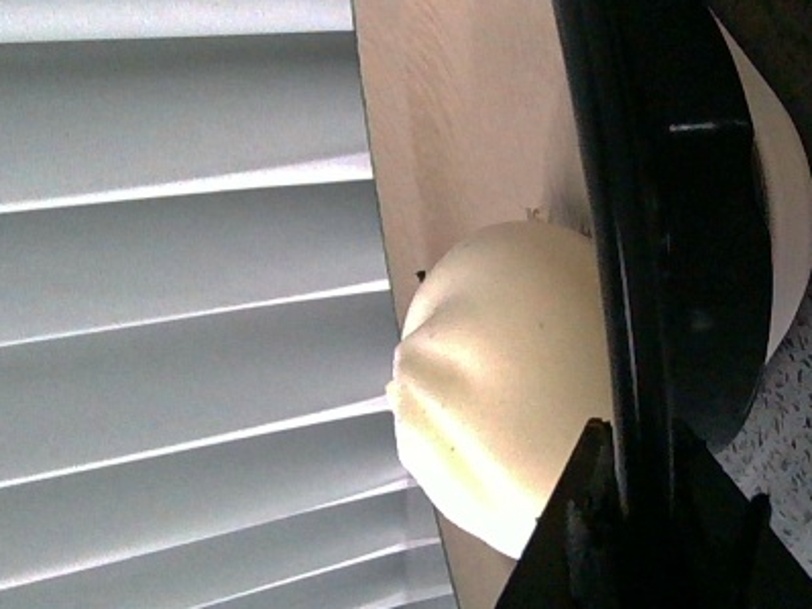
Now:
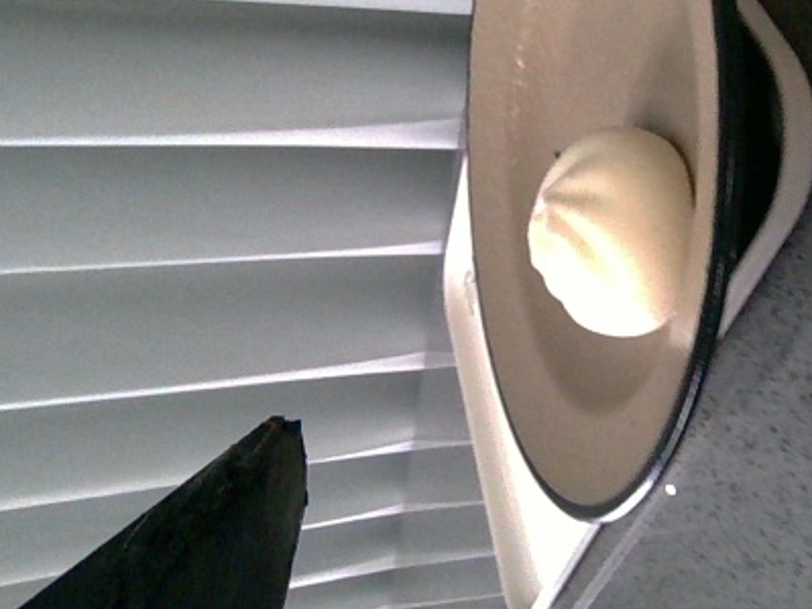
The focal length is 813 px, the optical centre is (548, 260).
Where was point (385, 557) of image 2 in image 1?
[394, 594]
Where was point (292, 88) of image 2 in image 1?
[224, 128]
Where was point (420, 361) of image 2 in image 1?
hidden
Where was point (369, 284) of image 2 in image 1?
[342, 322]
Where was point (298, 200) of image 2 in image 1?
[250, 245]
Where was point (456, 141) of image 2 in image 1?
hidden
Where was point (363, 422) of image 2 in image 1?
[353, 464]
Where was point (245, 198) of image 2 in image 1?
[191, 249]
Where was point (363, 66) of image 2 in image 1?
[301, 95]
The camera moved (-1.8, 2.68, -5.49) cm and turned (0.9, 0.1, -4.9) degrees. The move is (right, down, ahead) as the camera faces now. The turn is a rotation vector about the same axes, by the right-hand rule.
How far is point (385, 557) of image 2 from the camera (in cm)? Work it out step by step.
Match in image 1: (394, 594)
Lens distortion: small
Without the rotation = (394, 594) rotated by (-0.9, -0.1, 4.9) degrees = (363, 595)
Parallax in y = 595 - 557 = 38 px
Pixels from centre = 595 - 260 = 335 px
Depth = (focal length * move down - pixels from centre * move ahead) / parallax = (813 * 2.68 - 335 * (-5.49)) / 38 = (2178.84 - (-1839.15)) / 38 = 4017.99 / 38 = 105.7 cm
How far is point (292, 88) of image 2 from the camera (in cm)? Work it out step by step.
Match in image 1: (224, 128)
Lens distortion: small
Without the rotation = (224, 128) rotated by (-0.9, -0.1, 4.9) degrees = (235, 114)
Parallax in x = 235 - 292 = -57 px
Pixels from centre = 235 - 548 = -313 px
Depth = (focal length * move right - pixels from centre * move ahead) / parallax = (813 * (-1.8) - (-313) * (-5.49)) / (-57) = (-1463.4 - 1718.37) / (-57) = -3181.77 / (-57) = 55.8 cm
